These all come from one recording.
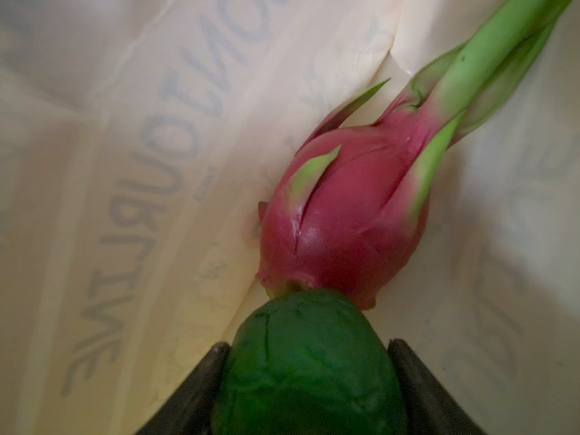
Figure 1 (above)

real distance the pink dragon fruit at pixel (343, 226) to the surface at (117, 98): 9.3 cm
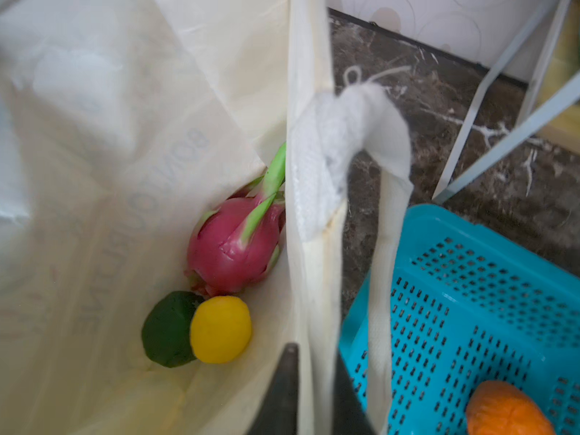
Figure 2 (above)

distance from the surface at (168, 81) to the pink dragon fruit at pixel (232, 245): 13.1 cm
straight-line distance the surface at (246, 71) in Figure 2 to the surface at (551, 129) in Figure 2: 22.2 cm
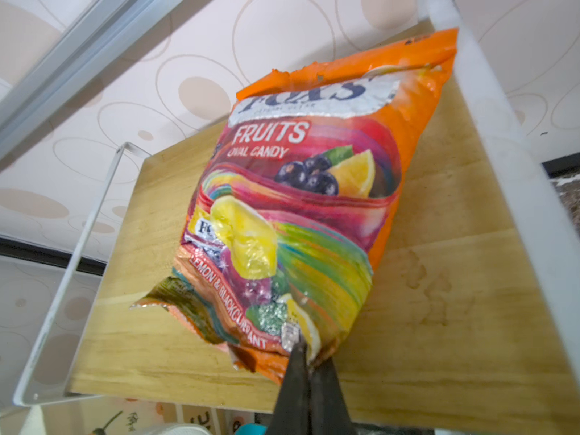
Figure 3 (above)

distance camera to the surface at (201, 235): 12.0 cm
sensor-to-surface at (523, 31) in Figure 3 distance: 21.9 cm
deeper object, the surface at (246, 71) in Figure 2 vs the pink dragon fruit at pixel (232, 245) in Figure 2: the pink dragon fruit at pixel (232, 245) in Figure 2
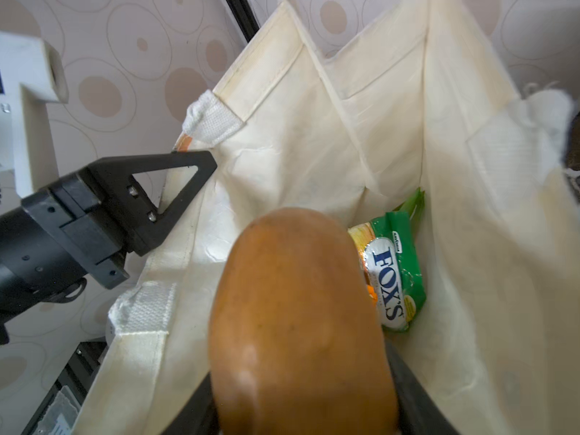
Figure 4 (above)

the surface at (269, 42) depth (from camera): 16.2 cm
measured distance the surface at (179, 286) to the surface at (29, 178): 10.2 cm
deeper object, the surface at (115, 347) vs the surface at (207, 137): the surface at (207, 137)
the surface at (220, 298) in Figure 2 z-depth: 23.2 cm
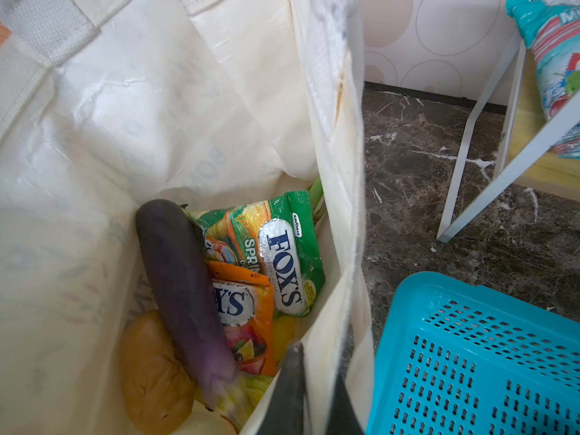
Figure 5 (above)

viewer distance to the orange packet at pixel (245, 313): 21.8 cm
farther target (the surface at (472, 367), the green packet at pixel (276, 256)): the surface at (472, 367)
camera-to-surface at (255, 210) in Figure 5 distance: 23.5 cm
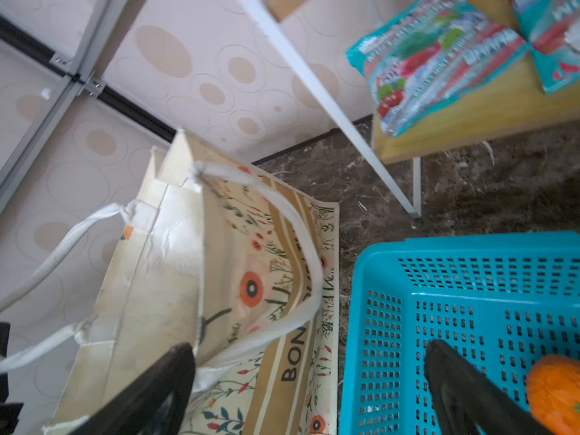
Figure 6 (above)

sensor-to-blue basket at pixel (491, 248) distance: 21.9 cm
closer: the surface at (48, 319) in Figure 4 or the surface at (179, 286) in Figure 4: the surface at (179, 286) in Figure 4
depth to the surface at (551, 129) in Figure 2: 15.6 cm
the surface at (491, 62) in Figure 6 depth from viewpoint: 20.0 cm
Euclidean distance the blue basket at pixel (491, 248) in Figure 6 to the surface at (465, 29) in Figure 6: 19.8 cm
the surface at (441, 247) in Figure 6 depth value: 24.7 cm
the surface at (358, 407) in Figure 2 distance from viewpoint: 6.1 cm
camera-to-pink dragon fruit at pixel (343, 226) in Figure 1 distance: 9.7 cm
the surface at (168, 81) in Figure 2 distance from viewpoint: 18.5 cm
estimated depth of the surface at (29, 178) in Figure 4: 15.3 cm
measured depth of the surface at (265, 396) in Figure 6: 26.6 cm
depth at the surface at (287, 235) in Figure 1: 10.4 cm
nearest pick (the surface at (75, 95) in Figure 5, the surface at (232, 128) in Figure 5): the surface at (75, 95) in Figure 5
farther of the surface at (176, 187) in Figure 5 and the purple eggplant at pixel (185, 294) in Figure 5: the surface at (176, 187) in Figure 5
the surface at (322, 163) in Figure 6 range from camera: 56.7 cm
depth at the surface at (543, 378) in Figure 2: 24.4 cm
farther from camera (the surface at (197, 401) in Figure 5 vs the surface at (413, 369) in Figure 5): the surface at (413, 369) in Figure 5
